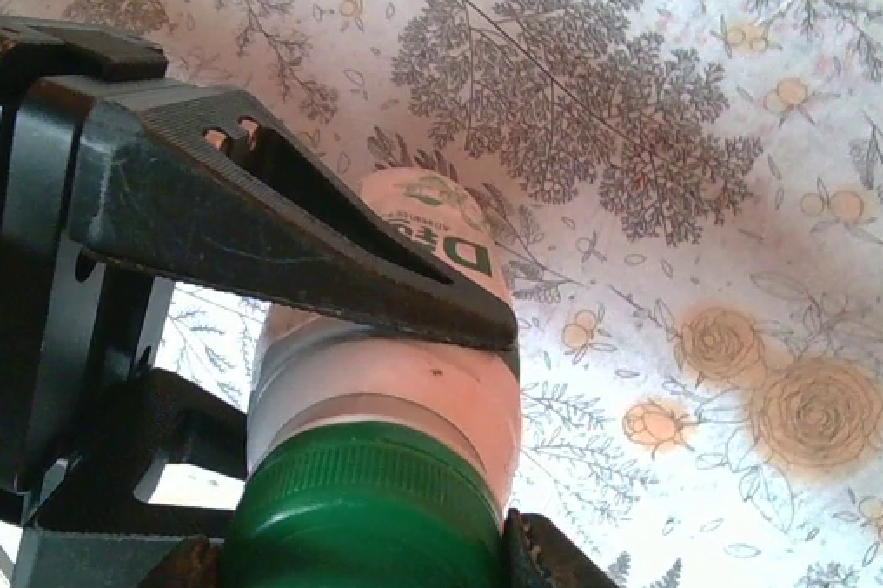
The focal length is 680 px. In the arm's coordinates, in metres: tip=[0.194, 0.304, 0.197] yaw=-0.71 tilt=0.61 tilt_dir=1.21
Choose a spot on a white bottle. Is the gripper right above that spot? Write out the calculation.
White bottle: at (378, 364)
Spot straight below the gripper: (359, 558)
Offset right in the image ≈ 0.001 m
Offset up in the image ≈ 0.028 m
Image right, in the arm's axes = (cos(yaw), sin(yaw)) = (cos(-0.71), sin(-0.71)) = (0.758, -0.652)
Image up, in the arm's axes = (-sin(yaw), cos(yaw)) = (0.652, 0.758)
Move = offset right * image right + offset up * image up = 0.001 * (0.758, -0.652) + 0.028 * (0.652, 0.758) = (0.019, 0.021) m
Target = tip + move = (0.194, 0.304) + (0.019, 0.021) = (0.213, 0.325) m
Length of the move = sqrt(0.019^2 + 0.021^2) = 0.028 m
Lined up (within 0.02 m)? 0.028 >= 0.02, so no
